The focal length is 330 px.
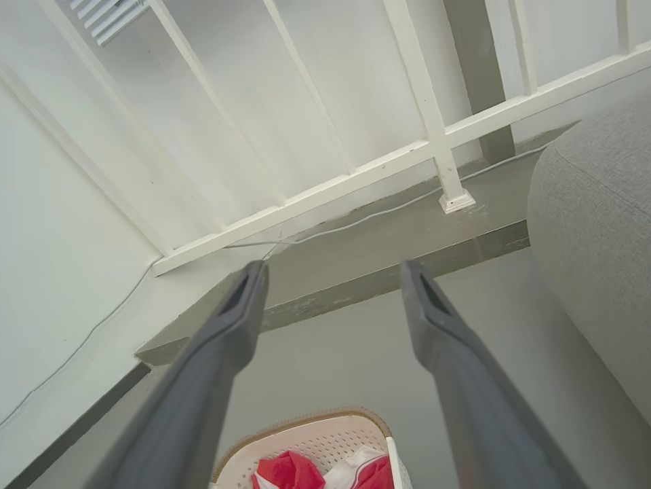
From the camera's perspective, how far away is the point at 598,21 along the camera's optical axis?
0.742 metres

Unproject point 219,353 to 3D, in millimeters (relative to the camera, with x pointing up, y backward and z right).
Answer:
(-23, -71, -23)

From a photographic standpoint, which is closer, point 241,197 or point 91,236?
point 91,236

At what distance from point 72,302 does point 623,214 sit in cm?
112.9

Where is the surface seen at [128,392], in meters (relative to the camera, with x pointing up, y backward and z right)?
(-0.450, -0.989, -0.597)

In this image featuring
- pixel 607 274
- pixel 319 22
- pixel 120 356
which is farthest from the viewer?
pixel 120 356

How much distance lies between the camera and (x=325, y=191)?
2.639 ft

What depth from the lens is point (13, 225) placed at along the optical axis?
30.37 inches

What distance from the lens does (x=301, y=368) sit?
2.435 ft

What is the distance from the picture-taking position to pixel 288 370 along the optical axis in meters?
0.757

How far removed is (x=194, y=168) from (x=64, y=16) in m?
0.473

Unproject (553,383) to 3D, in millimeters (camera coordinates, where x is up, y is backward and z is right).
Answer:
(-206, -488, 338)

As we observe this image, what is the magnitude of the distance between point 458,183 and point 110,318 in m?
1.008

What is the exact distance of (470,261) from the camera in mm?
737

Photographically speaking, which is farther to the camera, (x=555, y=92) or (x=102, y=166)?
(x=102, y=166)

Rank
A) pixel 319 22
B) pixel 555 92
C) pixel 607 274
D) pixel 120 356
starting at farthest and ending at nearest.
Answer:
pixel 120 356
pixel 319 22
pixel 555 92
pixel 607 274

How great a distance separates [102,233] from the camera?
2.901 feet

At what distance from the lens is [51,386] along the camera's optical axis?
87.7 cm

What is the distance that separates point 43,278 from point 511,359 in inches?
42.26

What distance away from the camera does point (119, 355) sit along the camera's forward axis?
96.8cm

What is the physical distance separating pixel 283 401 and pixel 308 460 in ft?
0.679

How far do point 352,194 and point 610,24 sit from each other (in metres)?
0.747

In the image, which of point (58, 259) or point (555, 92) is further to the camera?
point (58, 259)
